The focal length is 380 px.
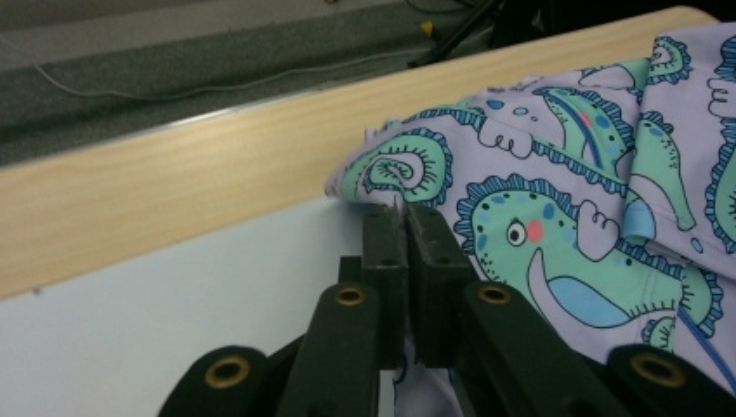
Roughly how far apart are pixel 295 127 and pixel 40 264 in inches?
6.36

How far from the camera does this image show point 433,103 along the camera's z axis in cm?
28.5

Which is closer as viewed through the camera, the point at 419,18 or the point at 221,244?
the point at 221,244

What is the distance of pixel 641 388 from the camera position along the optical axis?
52 millimetres

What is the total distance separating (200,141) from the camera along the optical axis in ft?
0.808

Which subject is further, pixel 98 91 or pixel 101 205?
pixel 98 91

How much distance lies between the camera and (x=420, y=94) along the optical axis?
0.288 meters

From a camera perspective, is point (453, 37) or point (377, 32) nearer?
point (453, 37)

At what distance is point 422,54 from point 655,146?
1333 millimetres

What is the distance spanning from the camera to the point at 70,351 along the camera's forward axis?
0.509 feet

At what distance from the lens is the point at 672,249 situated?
140 millimetres

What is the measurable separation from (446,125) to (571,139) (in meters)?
0.063

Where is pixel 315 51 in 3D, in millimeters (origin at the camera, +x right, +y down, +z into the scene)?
(-186, -558, 1327)

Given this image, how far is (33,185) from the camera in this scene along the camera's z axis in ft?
0.716

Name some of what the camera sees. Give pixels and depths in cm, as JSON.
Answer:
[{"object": "wooden strip", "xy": [174, 183], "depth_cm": 22.7}]

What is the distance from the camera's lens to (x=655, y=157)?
0.161m

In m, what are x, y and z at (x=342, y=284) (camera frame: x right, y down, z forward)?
(-0.005, 0.015, 0.074)

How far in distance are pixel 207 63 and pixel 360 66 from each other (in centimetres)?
51.0
